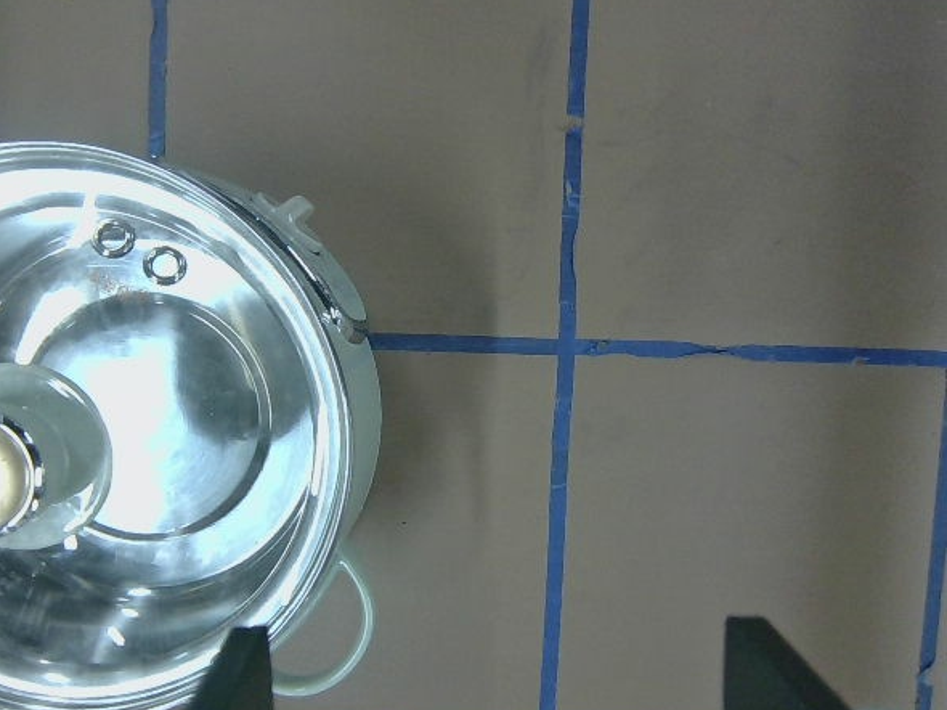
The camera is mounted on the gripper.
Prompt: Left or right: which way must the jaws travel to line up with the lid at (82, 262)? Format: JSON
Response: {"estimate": "left"}

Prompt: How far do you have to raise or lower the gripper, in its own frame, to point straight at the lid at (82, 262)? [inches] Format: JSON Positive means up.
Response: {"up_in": 3.6}

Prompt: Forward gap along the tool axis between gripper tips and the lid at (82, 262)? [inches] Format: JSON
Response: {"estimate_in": 8.6}

